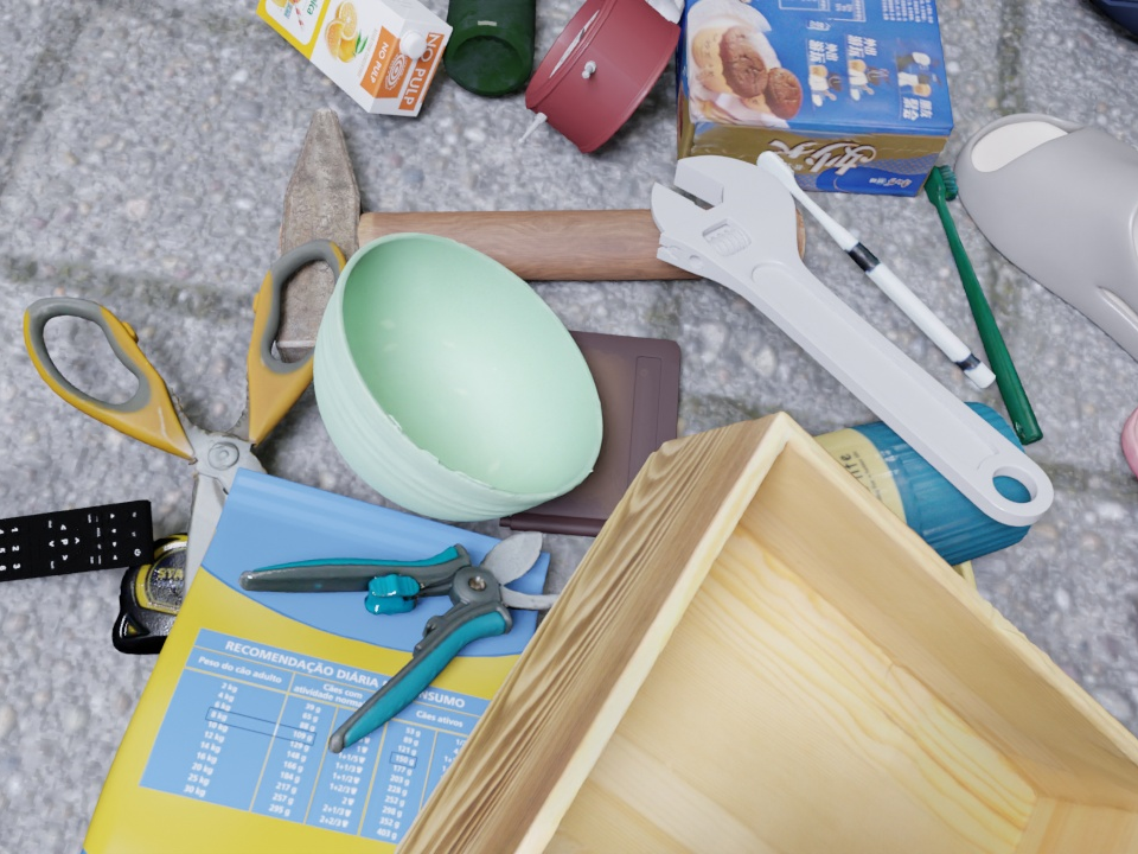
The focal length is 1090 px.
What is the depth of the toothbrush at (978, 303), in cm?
64.5
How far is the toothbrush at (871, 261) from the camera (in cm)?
62.9
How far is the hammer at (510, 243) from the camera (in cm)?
62.9
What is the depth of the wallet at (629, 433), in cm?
59.2
